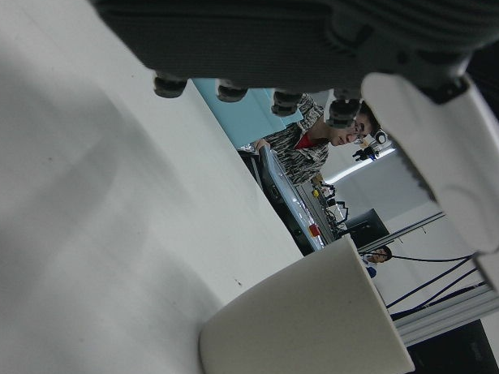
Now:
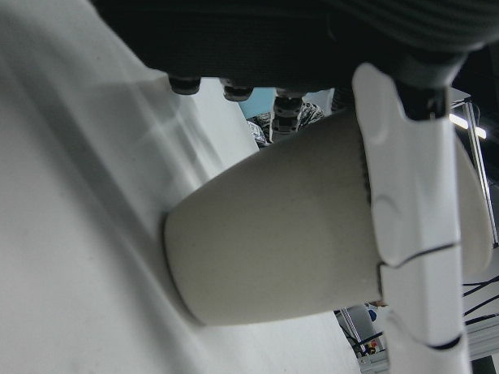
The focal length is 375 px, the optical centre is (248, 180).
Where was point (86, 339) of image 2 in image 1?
out of view
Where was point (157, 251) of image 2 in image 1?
[200, 366]
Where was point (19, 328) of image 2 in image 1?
out of view
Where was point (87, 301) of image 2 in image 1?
out of view
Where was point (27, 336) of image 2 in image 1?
out of view
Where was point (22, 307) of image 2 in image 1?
out of view
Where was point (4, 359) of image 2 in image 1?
out of view
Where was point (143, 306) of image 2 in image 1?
out of view
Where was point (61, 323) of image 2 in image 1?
out of view
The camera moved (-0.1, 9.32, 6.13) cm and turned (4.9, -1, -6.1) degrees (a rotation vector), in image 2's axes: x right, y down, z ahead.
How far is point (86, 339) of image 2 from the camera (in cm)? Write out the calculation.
Match in image 1: out of view, so can't triangulate
Depth ≈ 9.2 cm
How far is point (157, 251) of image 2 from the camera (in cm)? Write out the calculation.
Match in image 1: (200, 366)
Lens distortion: small
Corrected for the turn = (200, 366) rotated by (-4.9, 1, 6.1) degrees = (182, 401)
Disparity in y = 401 - 251 = 150 px
Pixels from centre = 401 - 180 = 221 px
Depth = (focal length · move down - pixels from centre · move ahead) / disparity = (375 · 9.32 - 221 · 6.13) / 150 = (3495 - 1354.73) / 150 = 2140.27 / 150 = 14.3 cm
